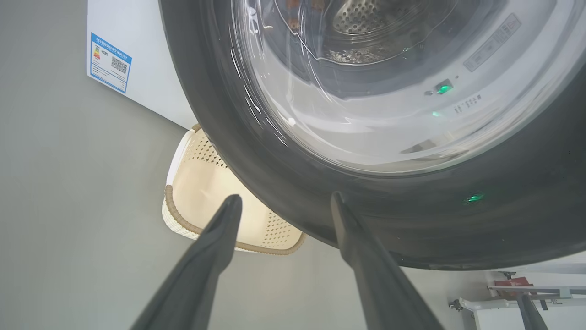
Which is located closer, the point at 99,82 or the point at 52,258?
the point at 52,258

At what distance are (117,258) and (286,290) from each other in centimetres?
35.6

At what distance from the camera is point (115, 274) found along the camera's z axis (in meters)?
0.351

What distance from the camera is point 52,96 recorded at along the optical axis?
385mm

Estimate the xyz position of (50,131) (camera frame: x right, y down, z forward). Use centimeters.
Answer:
(-41.7, -4.8, 36.6)

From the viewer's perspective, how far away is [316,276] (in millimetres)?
608

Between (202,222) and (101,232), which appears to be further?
(202,222)

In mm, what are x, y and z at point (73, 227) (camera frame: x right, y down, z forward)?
(-348, 107, 341)

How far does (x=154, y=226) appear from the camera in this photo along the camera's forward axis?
0.419 m

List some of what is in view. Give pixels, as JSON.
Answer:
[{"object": "black ring", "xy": [412, 224]}]

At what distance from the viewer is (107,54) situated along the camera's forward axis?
1.219 feet

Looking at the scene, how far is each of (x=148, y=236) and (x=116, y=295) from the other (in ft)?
0.323

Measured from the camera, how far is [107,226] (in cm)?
37.1

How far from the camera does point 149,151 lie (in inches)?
18.28

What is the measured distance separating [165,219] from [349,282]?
1.803 ft

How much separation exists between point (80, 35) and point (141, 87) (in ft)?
0.655

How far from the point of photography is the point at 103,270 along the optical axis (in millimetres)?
344
